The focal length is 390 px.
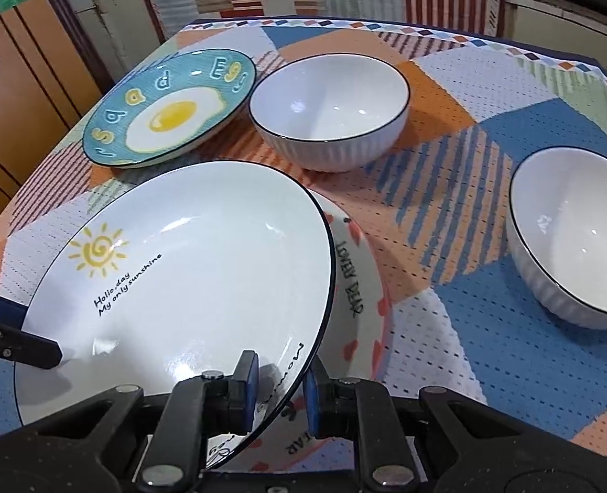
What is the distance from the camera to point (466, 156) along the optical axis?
0.29 meters

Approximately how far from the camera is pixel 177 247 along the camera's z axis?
22.4 cm

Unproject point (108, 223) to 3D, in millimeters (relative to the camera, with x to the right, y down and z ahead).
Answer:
(-125, -17, 230)

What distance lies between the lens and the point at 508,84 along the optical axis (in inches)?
13.51

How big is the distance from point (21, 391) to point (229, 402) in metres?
0.15

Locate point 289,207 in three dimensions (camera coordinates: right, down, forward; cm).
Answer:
(-0.7, -1.9, 19.2)

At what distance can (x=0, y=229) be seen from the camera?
0.37 meters

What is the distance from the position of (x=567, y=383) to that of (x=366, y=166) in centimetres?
21.5

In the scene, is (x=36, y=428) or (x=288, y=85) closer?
(x=36, y=428)

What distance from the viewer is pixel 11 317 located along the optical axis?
19.6cm

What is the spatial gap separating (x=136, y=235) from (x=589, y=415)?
0.987 ft

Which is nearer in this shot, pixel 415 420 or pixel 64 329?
pixel 415 420

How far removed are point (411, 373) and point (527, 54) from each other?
0.41 m

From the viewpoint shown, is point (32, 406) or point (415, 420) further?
point (32, 406)

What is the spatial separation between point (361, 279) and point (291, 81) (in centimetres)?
18.6

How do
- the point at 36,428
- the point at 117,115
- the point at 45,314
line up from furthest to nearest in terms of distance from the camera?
the point at 117,115 → the point at 45,314 → the point at 36,428

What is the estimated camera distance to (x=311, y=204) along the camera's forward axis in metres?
0.18

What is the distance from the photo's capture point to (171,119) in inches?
15.20

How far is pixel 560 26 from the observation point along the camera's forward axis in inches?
31.44

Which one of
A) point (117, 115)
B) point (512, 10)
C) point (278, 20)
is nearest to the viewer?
point (117, 115)

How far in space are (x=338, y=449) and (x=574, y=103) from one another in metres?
0.39

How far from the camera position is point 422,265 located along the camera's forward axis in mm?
246

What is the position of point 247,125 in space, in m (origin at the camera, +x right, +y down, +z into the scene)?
(-0.053, -0.117, 0.361)
